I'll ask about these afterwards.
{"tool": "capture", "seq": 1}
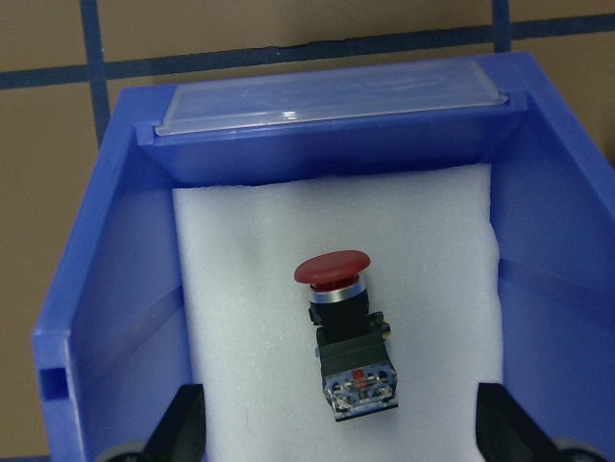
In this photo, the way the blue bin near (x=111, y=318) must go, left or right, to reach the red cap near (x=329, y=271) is right.
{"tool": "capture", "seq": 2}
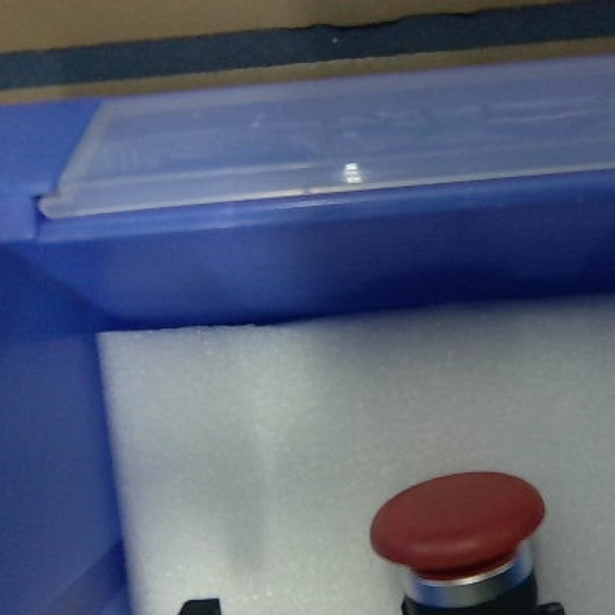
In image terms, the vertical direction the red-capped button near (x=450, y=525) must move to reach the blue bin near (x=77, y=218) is up.
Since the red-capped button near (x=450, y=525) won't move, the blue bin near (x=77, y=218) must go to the right in the image to meet it.
